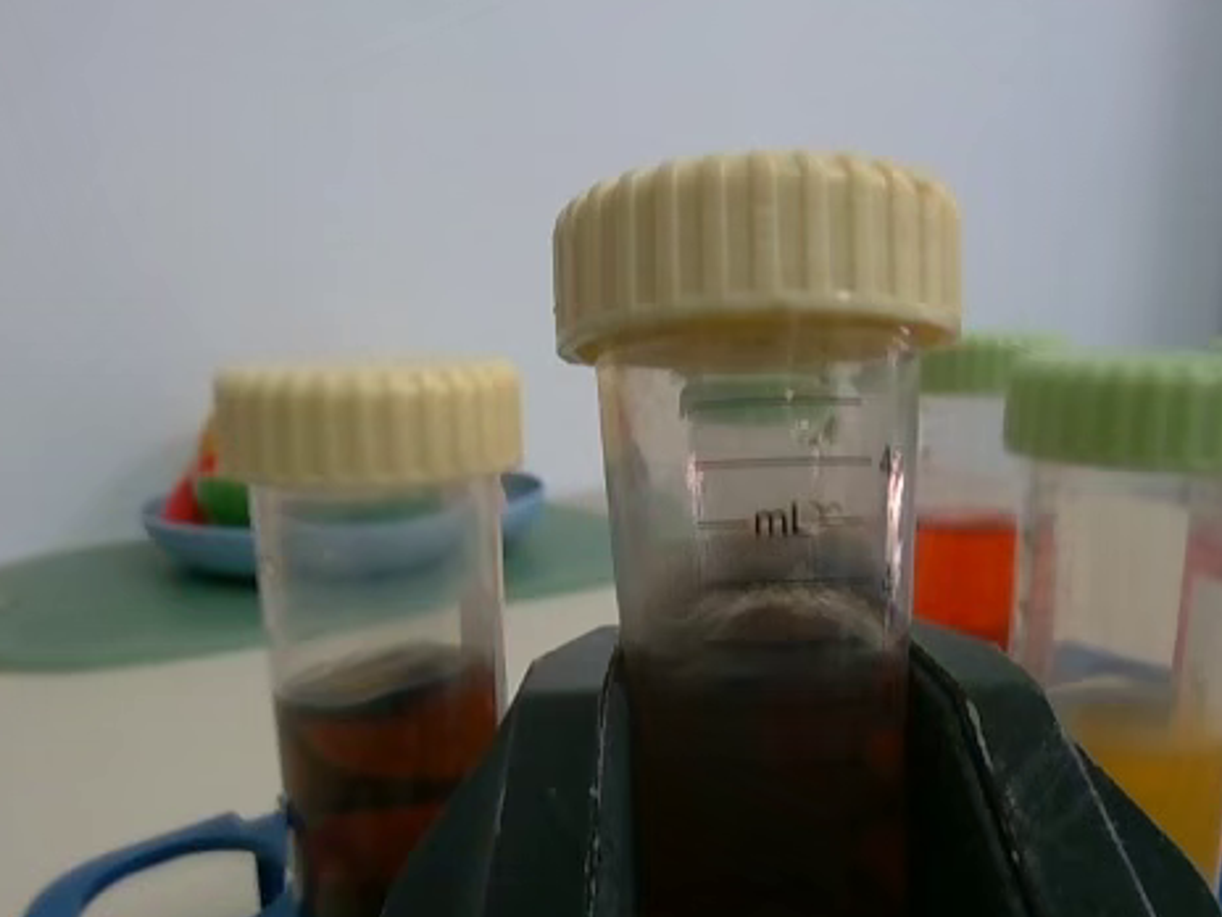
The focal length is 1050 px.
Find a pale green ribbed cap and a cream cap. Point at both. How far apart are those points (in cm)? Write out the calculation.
Pale green ribbed cap: pixel (1162, 412), depth ≈ 11.8 cm
Cream cap: pixel (746, 233), depth ≈ 7.3 cm
Offset in the image plane ≈ 5.1 cm
Depth offset = 11.8 - 7.3 = 4.5 cm
Distance = sqrt(offset in the image plane^2 + depth offset^2) = sqrt(5.1^2 + 4.5^2) = 6.8 cm
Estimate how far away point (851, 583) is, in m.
0.080
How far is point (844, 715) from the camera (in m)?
0.080
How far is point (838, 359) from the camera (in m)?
0.079
